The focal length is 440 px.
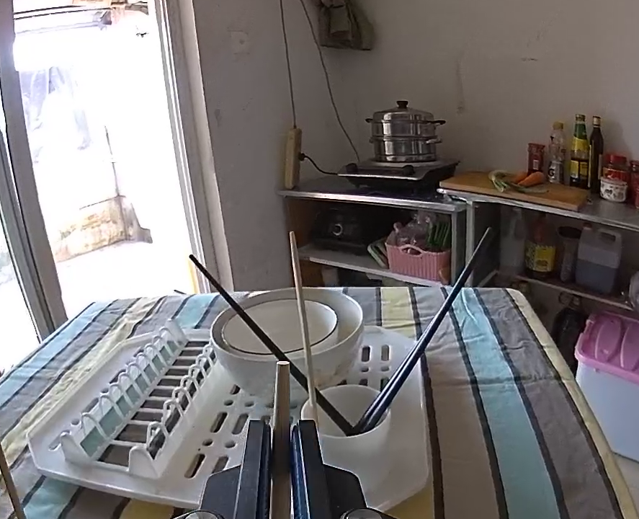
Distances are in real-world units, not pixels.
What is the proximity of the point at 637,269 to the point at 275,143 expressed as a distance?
1.423 m

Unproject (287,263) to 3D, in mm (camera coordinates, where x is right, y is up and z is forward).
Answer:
(-130, -16, 1830)

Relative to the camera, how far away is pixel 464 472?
0.330 meters

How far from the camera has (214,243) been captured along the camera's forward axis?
5.352ft

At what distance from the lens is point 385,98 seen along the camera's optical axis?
183.4 cm

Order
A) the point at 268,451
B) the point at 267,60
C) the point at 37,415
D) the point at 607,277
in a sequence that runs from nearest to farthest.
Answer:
the point at 268,451 → the point at 37,415 → the point at 607,277 → the point at 267,60

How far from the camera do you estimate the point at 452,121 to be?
1687mm

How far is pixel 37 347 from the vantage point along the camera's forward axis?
1.964 ft

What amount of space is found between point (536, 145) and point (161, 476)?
1.592 meters

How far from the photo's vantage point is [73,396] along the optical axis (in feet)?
1.470

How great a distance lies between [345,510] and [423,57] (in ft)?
6.163

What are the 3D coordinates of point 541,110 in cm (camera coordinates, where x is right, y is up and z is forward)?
(82.4, 57.2, 143.9)

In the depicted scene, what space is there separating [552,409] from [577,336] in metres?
1.254

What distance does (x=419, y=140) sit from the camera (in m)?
1.511

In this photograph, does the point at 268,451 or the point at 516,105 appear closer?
the point at 268,451

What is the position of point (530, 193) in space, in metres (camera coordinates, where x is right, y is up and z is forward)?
(0.620, 0.209, 1.196)

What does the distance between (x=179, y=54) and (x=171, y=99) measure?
0.561 ft

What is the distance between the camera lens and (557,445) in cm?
34.2

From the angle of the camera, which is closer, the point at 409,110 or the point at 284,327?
the point at 284,327

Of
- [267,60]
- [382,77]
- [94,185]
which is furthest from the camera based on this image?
[94,185]

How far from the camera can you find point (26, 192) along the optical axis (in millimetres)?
1095

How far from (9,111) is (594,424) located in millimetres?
1463
